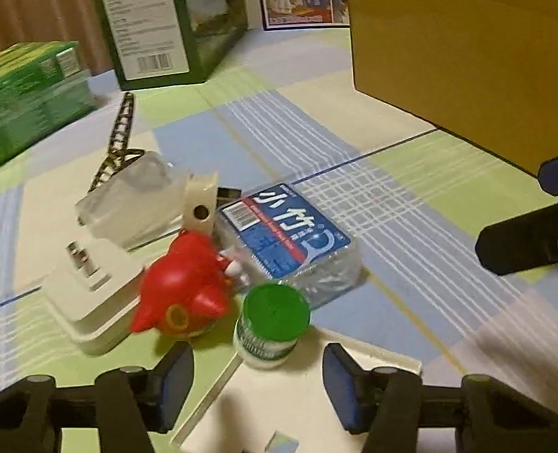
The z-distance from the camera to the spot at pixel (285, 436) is 17 cm.
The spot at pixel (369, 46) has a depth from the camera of 39 cm.
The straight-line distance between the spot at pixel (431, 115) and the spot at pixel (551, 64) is 14 cm.
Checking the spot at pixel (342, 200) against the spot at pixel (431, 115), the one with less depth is the spot at pixel (342, 200).
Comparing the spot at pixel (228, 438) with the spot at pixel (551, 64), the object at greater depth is the spot at pixel (551, 64).
